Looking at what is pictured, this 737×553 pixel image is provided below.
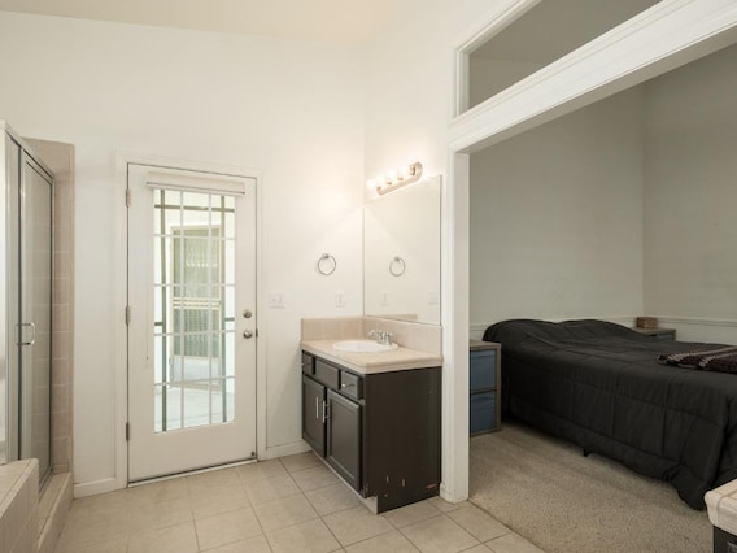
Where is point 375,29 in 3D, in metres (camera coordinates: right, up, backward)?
(0.05, 1.83, -3.24)

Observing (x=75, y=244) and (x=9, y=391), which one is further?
(x=75, y=244)

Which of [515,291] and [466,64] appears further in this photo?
[515,291]

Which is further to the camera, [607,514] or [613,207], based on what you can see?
[613,207]

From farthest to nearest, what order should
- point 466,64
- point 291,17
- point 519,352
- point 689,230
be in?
point 689,230
point 519,352
point 291,17
point 466,64

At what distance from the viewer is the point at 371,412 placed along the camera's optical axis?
235cm

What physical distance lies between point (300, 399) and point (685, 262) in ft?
14.7

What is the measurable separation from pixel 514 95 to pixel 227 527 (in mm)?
2600

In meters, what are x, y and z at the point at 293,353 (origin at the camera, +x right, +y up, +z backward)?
(-0.55, -0.57, -3.24)

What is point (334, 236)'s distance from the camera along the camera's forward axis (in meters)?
3.39

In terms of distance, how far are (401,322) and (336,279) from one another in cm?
72

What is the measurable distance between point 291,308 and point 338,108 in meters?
1.59

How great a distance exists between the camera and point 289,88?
10.7ft

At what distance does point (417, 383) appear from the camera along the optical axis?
97.6 inches

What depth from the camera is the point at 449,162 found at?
8.27 feet

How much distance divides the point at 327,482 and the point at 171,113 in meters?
2.60

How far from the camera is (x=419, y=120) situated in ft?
9.19

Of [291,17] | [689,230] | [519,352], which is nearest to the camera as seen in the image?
[291,17]

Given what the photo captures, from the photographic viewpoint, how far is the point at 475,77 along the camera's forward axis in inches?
110

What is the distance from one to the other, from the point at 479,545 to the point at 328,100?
3062 millimetres

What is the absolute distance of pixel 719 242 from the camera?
179 inches

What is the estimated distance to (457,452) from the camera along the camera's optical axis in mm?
2497

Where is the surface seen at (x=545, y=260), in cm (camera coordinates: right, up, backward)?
(189, 17, -463)
